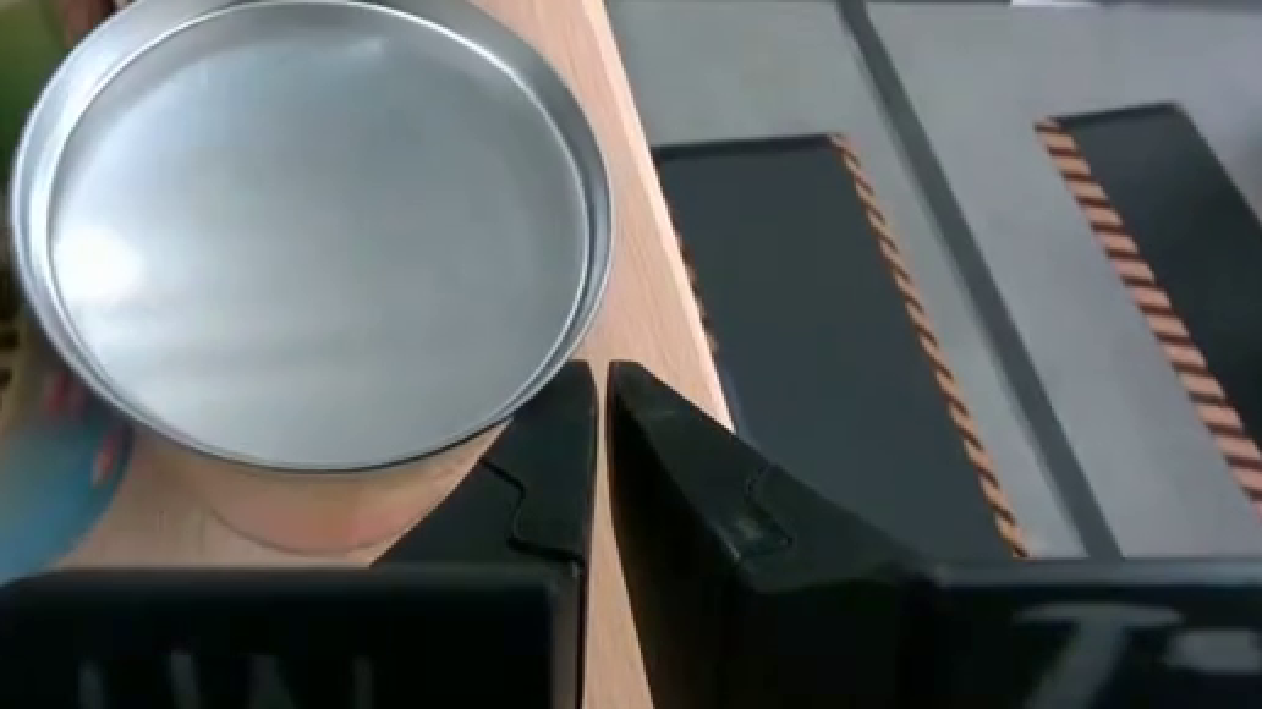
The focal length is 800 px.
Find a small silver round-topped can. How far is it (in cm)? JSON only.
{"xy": [311, 216], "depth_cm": 10.6}
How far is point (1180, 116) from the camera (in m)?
1.89
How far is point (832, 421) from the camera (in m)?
1.30
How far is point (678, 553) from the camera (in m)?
0.07
